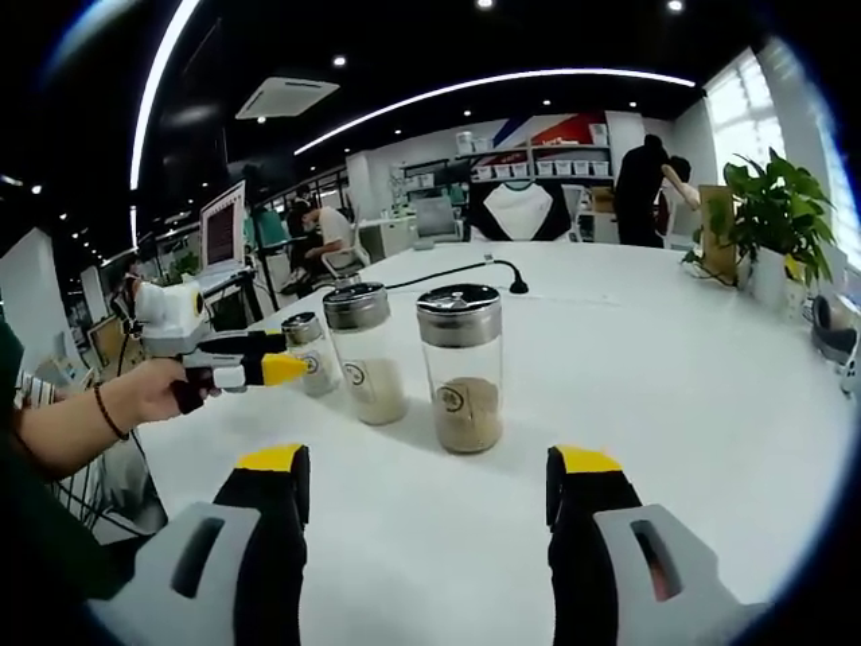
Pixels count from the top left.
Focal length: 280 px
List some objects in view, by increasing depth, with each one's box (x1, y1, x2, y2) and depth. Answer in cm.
1. computer monitor: [200, 180, 246, 271], 63.4 cm
2. office chair: [562, 184, 585, 242], 172.6 cm
3. office chair: [320, 218, 370, 277], 230.0 cm
4. white storage bin: [589, 124, 608, 145], 320.2 cm
5. office chair: [410, 196, 463, 242], 332.3 cm
6. white storage bin: [554, 160, 572, 176], 377.2 cm
7. white storage bin: [537, 162, 554, 176], 394.4 cm
8. white storage bin: [456, 131, 474, 155], 443.9 cm

